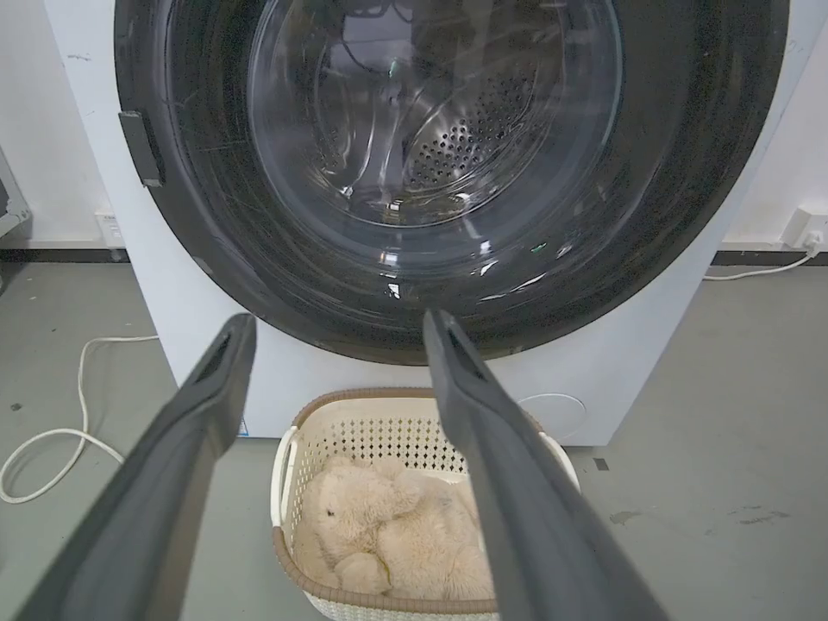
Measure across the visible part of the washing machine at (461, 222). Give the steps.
True size ≈ 59.3 cm
Edge pixels: (118, 222), (728, 222)
Apparent size = 728 − 118 = 610 px
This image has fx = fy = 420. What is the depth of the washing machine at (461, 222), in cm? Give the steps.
Distance = focal length × true size / apparent size = 420 × 59.3 / 610 = 40.8 cm
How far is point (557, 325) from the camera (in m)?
0.410
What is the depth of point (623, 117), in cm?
33.7
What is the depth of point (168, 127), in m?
0.344
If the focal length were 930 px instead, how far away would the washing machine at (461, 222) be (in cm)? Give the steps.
Distance = focal length × true size / apparent size = 930 × 59.3 / 610 = 90.4 cm
